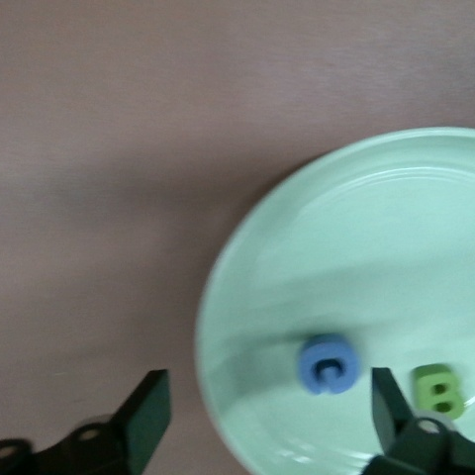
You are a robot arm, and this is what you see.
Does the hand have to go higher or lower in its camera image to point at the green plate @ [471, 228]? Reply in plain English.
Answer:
The answer is up.
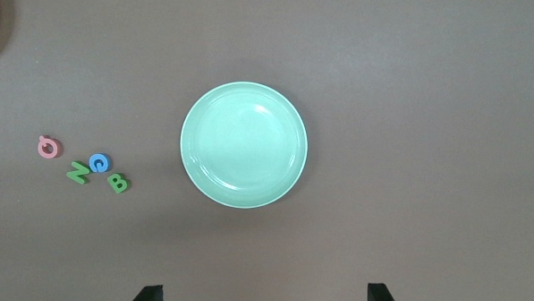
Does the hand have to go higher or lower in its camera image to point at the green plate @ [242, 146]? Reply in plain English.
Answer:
The answer is up.
